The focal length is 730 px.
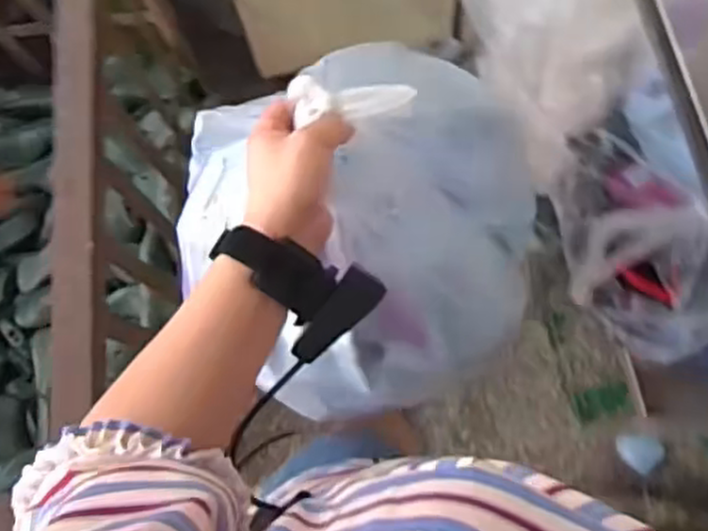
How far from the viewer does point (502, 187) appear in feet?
2.21

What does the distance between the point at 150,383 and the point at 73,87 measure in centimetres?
41.2

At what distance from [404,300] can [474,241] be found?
0.10 metres

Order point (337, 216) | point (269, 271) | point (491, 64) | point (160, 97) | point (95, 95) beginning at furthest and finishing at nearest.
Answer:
point (491, 64), point (160, 97), point (95, 95), point (337, 216), point (269, 271)

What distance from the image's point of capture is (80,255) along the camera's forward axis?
2.215ft

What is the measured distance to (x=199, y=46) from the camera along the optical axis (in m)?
1.46

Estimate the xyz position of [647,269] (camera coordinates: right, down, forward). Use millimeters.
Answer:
(352, 5, 881)

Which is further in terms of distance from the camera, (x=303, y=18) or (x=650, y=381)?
(x=303, y=18)

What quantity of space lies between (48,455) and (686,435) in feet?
4.13

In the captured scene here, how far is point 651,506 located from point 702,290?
47.1 cm

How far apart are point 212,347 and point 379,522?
17.8 centimetres

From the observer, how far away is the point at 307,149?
1.484ft

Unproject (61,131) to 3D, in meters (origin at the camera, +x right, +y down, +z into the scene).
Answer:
(-0.280, -0.129, 0.703)

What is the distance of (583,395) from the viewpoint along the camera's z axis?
1.41 metres

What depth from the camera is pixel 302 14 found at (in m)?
1.36

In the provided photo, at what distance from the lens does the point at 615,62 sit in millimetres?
999

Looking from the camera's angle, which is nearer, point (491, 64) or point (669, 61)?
point (669, 61)

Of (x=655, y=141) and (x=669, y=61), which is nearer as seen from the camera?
(x=669, y=61)

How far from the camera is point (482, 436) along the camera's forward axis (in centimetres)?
138.9

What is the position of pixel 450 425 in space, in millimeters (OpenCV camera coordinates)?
(183, 303, 1393)

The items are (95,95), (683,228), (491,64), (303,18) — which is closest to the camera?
(95,95)

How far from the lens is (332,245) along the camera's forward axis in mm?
535

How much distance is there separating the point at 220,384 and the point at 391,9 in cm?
114.0
